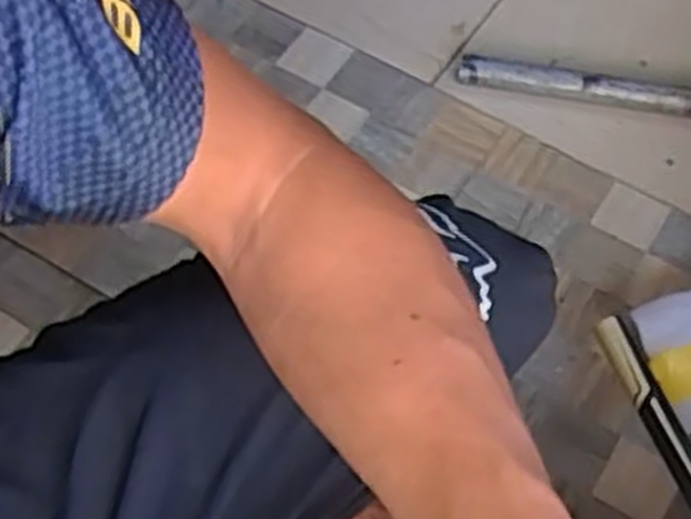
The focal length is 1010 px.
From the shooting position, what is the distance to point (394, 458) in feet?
1.164

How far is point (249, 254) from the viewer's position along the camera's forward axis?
1.297ft

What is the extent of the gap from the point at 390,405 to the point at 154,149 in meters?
0.119

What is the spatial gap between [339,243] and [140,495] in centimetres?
17.5

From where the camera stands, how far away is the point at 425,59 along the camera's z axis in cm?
114.5

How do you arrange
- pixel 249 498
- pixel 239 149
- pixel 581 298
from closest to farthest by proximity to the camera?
1. pixel 239 149
2. pixel 249 498
3. pixel 581 298

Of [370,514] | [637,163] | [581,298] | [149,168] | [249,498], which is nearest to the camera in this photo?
[149,168]

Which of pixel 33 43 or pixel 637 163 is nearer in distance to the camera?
pixel 33 43

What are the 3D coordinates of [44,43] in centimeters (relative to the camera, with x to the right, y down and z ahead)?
(-8.5, -6.1, 29.9)

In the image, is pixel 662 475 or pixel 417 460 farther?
pixel 662 475

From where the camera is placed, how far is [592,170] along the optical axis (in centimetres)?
105.5

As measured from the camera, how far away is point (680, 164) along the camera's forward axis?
107.6 centimetres

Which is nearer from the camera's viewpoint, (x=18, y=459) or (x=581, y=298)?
(x=18, y=459)

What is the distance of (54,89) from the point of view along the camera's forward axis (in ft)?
1.010

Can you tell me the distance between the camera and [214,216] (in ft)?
1.287

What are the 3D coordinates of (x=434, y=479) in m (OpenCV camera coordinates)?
(0.031, 0.076, 0.343)

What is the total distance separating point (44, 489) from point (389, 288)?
22.0 cm

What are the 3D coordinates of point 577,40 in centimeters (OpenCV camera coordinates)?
(27.3, -25.6, 117.9)

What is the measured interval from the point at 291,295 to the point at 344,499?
6.07 inches

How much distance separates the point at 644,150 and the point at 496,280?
0.688 metres

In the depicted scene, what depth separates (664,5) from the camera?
1.196 meters

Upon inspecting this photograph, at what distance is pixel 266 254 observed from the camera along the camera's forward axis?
387 millimetres

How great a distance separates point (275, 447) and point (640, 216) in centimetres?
69.8
